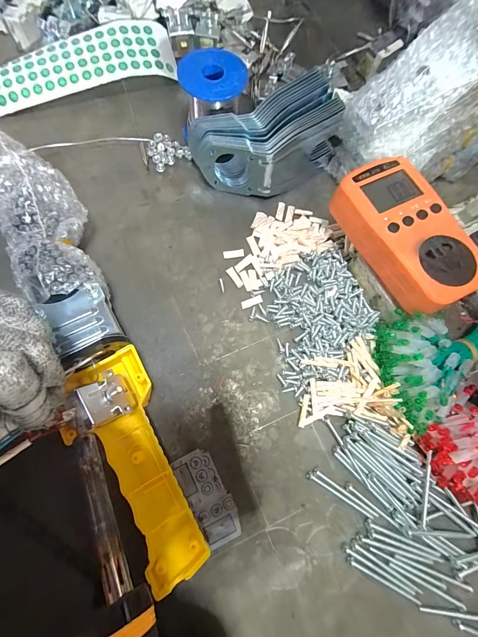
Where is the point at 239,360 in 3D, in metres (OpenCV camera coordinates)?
(0.000, 0.038, 0.252)

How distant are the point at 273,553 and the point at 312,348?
162 mm

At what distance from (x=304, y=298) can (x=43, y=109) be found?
34.5cm

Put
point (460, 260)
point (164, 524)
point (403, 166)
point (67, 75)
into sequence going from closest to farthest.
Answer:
point (164, 524)
point (460, 260)
point (403, 166)
point (67, 75)

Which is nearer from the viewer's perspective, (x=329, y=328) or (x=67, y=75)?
(x=329, y=328)

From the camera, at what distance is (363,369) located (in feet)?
0.799

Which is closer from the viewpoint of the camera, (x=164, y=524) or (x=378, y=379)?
(x=164, y=524)

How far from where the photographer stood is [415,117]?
0.775ft

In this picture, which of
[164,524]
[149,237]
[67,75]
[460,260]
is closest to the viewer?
[164,524]

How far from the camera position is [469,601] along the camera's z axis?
0.200 m

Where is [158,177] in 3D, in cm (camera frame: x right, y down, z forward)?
(-8.5, -14.4, 30.6)

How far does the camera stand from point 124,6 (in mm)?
336

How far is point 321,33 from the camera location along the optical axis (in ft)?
1.293

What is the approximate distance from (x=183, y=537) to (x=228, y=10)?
538mm

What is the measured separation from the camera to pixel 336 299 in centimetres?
26.9

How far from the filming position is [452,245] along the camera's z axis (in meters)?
0.221

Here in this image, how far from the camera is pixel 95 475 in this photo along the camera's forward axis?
0.525 feet

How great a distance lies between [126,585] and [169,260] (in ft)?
0.769

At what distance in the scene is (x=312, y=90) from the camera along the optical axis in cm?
27.3

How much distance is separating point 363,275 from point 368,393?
104 millimetres

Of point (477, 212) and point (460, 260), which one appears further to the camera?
point (477, 212)

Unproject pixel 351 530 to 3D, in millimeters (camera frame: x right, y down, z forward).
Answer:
(87, 165, 213)

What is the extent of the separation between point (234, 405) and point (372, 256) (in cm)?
16.7
